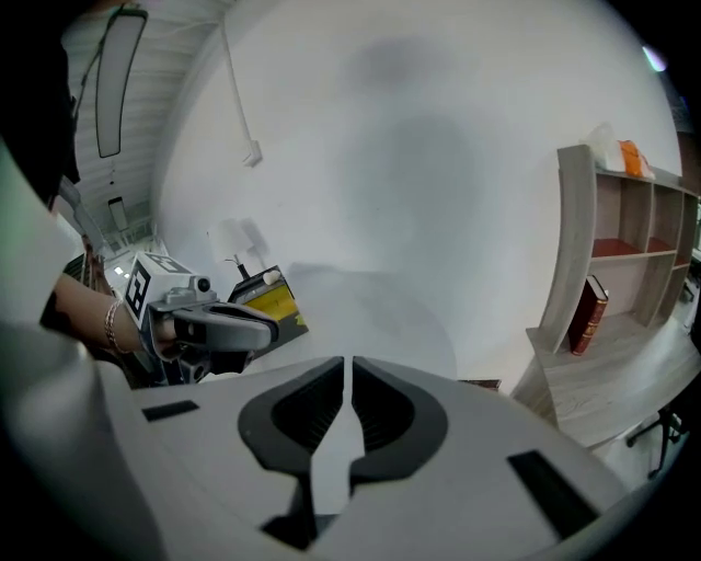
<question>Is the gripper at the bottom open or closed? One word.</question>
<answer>Closed</answer>
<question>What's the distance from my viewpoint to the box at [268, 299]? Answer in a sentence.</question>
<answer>The box at [268, 299] sits 48.8cm from the camera.</answer>
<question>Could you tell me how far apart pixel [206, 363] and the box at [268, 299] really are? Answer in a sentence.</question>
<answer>Pixel [206, 363] and the box at [268, 299] are 34.7cm apart.</answer>
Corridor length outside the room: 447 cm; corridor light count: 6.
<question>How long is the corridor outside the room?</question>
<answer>The corridor outside the room is 447 cm long.</answer>
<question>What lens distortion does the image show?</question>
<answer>Strong fisheye distortion</answer>
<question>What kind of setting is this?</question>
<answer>An indoor room with white walls</answer>
